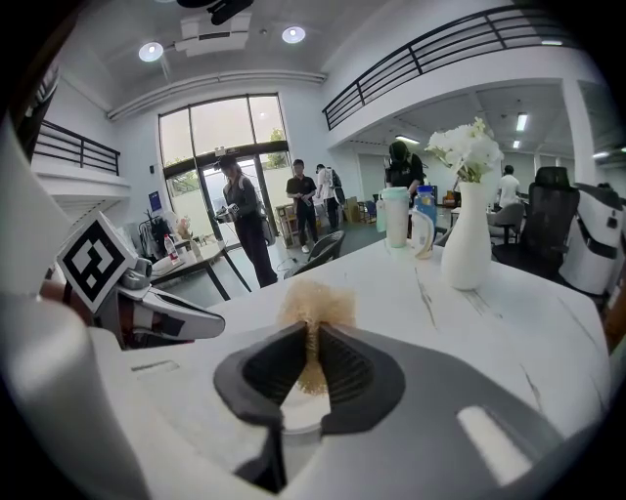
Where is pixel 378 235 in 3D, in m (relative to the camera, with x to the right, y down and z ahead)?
(1.445, -0.306, 3.153)

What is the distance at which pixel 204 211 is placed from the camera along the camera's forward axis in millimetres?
3450

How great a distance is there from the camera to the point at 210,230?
3.629 meters

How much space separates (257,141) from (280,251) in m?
3.273

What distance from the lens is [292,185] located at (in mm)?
2634

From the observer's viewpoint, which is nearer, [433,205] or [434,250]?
[433,205]

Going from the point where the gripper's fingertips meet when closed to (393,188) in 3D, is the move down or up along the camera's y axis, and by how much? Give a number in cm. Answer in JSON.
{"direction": "up", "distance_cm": 23.7}

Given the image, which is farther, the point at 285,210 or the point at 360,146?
the point at 360,146

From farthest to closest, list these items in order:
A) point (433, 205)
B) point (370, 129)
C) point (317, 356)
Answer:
point (370, 129)
point (433, 205)
point (317, 356)

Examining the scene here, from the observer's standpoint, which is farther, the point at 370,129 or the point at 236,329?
the point at 370,129

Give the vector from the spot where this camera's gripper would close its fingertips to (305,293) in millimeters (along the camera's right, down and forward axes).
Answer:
(0, -16, 14)

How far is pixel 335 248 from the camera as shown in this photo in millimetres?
882

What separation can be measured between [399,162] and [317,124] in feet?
12.654

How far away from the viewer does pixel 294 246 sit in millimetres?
3293

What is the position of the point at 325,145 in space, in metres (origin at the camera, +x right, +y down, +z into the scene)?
(0.360, -3.299, 4.071)

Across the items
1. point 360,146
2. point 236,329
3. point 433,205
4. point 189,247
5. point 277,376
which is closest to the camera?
point 277,376

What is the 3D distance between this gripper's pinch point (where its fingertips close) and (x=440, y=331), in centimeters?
21.8

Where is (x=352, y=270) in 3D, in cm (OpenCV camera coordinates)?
(10.5, 5.6, 38.9)

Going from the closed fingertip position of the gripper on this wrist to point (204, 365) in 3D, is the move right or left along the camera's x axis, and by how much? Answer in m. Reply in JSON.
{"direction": "left", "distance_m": 0.175}

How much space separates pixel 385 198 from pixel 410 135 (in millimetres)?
5171

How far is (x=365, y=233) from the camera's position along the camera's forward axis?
11.259 ft

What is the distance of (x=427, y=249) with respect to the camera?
34.2 cm

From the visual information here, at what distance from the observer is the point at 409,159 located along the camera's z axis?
1.364 metres

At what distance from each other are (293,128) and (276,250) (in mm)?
3598

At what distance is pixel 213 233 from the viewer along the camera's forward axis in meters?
3.669

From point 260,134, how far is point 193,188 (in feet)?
7.990

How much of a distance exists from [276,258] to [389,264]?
264.8cm
